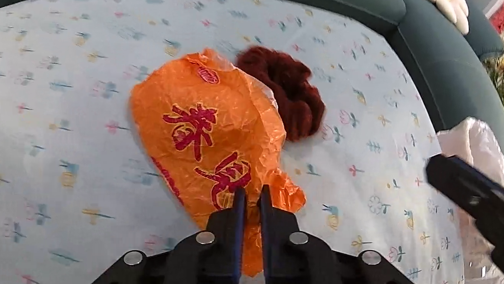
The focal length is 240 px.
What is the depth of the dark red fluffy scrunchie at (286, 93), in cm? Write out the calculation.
Physical size ~ 8.5 cm
Edge pixels: (258, 45), (316, 131)
Size in pixels = sqrt((316 - 258)**2 + (131 - 45)**2) = 104 px
Distance = focal length * physical size / size in pixels = 240 * 8.5 / 104 = 19.6 cm
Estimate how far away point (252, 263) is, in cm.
12.1
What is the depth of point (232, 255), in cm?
7.2
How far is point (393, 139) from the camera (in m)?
0.222
